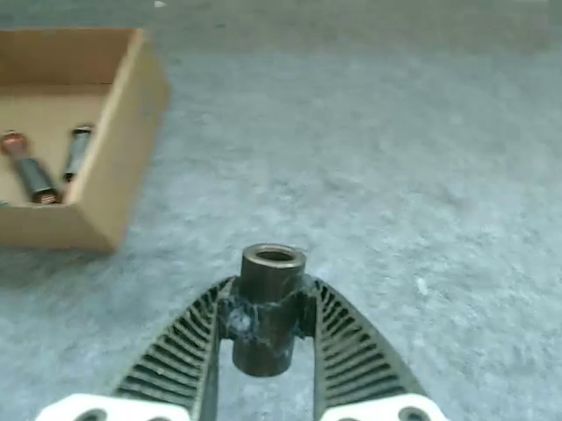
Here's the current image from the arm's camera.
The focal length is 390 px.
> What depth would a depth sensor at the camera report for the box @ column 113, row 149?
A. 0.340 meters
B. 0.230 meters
B.
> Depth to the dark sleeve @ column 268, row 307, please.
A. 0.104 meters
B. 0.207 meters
A.
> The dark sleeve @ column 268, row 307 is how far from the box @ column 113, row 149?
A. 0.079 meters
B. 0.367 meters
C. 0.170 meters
C.
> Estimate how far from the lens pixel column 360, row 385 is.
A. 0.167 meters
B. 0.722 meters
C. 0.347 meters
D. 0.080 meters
D.
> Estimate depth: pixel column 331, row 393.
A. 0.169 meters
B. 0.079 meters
B.
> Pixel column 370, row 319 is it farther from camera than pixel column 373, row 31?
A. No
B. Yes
A.
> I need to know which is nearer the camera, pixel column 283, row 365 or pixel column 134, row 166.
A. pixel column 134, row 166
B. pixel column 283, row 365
B.
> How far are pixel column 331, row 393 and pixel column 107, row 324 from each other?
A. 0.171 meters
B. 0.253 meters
A.
